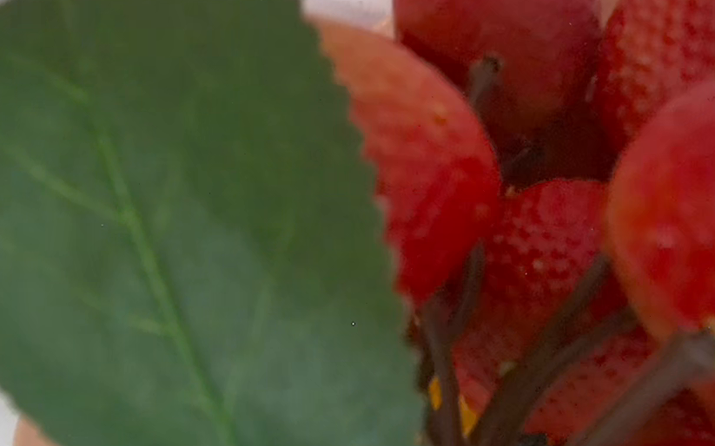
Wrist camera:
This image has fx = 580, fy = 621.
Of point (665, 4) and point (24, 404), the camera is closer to point (24, 404).
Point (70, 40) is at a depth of 6.3 centimeters.
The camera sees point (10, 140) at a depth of 6.2 centimeters.
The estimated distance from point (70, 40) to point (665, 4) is 13.3 centimeters.
